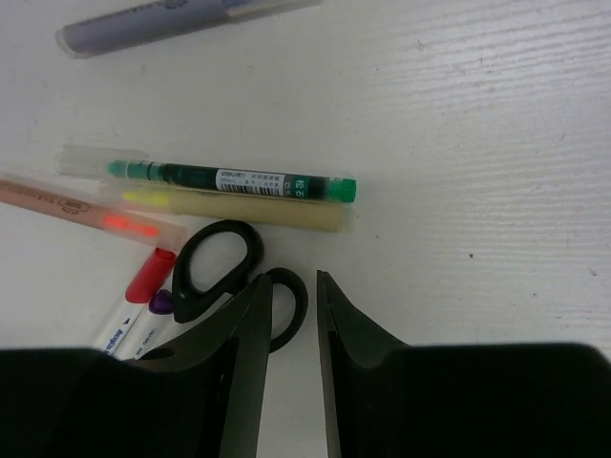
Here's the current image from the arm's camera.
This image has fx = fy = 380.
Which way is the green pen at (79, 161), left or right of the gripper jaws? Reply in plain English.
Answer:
The answer is left.
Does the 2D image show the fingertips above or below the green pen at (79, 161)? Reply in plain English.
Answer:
In the 2D image, the fingertips are below the green pen at (79, 161).
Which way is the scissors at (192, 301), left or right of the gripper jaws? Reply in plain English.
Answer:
The answer is left.
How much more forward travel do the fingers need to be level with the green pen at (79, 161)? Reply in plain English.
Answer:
Looks like 6 cm.
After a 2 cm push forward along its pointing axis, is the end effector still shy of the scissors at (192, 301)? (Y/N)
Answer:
N
